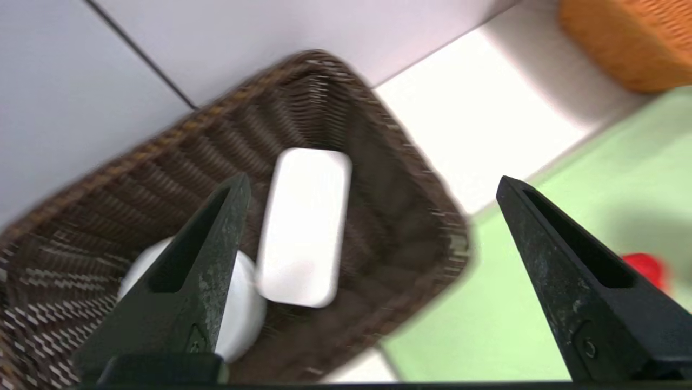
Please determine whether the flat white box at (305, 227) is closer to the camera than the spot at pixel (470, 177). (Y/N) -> Y
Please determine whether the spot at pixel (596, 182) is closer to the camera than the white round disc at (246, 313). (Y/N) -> N
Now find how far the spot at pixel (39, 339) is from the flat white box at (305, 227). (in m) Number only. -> 0.201
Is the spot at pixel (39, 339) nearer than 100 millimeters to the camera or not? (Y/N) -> N
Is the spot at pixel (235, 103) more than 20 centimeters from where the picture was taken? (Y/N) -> Y
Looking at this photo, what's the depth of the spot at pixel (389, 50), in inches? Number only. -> 13.3
